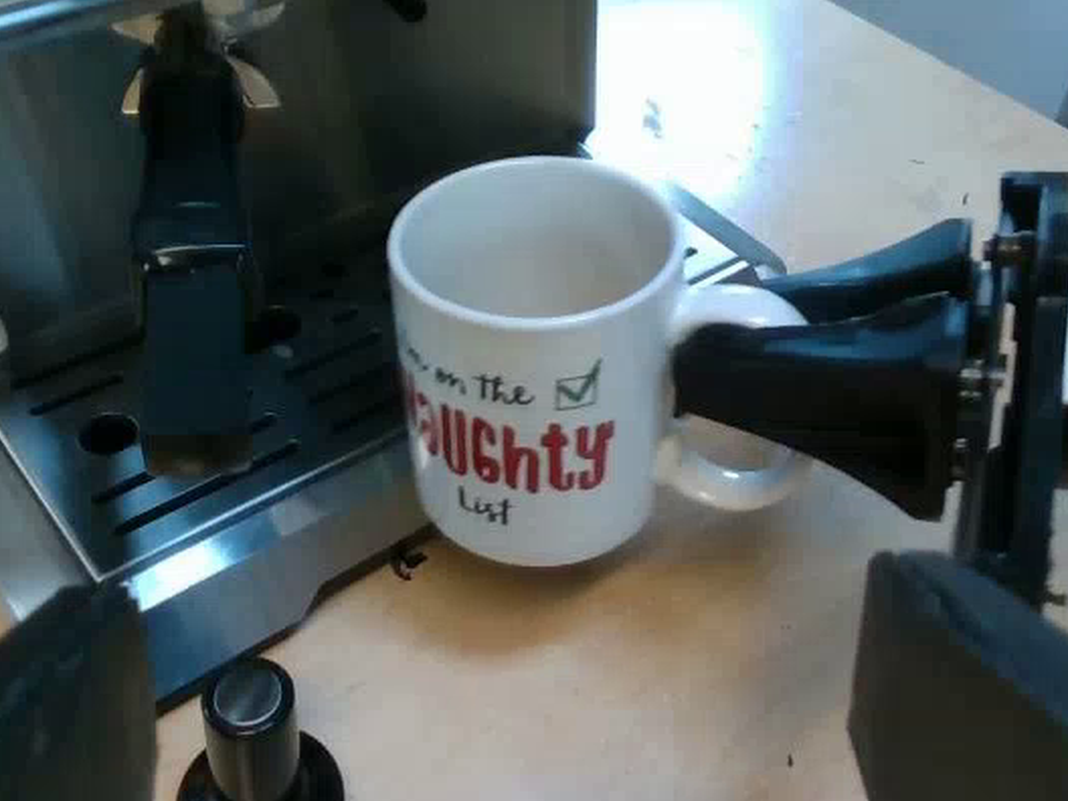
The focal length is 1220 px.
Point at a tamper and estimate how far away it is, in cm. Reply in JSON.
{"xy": [253, 739], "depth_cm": 31.8}
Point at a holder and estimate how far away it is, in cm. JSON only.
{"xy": [191, 274], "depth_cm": 25.2}
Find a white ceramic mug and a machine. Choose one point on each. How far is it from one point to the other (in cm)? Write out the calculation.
White ceramic mug: at (532, 375), depth ≈ 30.9 cm
Machine: at (407, 71), depth ≈ 46.7 cm
Offset across the image ≈ 12.3 cm
Depth offset = 46.7 - 30.9 = 15.8 cm
Total distance = √(offset across the image² + depth offset²) = √(12.3² + 15.8²) = 20.0 cm
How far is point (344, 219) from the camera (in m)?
0.488
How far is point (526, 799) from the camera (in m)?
0.380
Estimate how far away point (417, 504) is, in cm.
41.4
